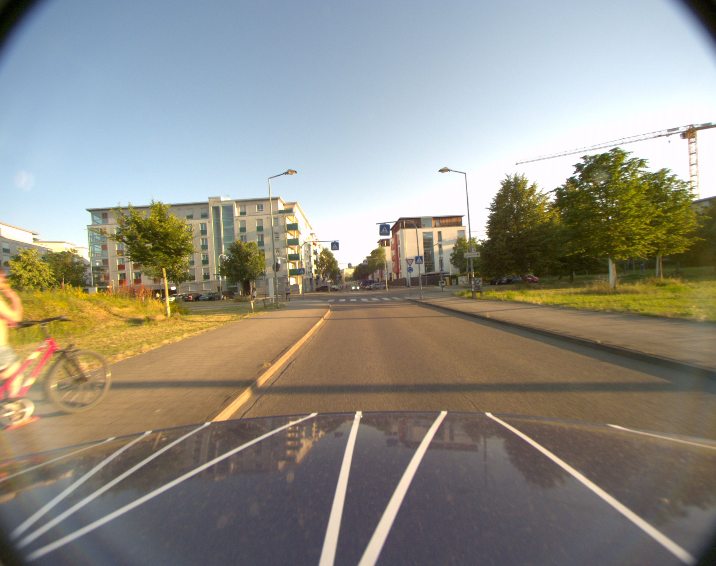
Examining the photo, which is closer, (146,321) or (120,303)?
(146,321)

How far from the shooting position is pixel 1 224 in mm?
52105

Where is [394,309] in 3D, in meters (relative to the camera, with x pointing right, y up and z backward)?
(2.07, -1.38, -14.98)

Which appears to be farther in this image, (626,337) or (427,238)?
(427,238)

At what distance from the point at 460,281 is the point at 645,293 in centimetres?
3320

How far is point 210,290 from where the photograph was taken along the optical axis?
158 feet

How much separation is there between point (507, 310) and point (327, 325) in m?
7.80

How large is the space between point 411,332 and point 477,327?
251 cm

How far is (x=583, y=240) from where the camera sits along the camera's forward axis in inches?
598

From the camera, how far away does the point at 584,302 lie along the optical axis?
1110cm

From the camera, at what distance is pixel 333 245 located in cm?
2615

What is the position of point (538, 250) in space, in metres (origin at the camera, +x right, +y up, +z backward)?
(15.14, 3.00, -21.29)

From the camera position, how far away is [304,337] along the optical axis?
7536mm

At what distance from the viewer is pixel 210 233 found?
47.3m

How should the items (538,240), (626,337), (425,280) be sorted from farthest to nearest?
(425,280) → (538,240) → (626,337)

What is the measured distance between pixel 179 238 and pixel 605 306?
17.8 m

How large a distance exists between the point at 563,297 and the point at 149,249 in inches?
795

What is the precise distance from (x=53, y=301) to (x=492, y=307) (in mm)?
18758

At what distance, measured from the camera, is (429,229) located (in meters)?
54.3

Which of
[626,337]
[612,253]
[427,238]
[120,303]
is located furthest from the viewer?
[427,238]

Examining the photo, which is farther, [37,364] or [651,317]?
[651,317]

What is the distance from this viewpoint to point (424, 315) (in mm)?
11858

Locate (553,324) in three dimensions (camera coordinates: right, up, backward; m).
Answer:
(6.01, -1.19, -7.79)
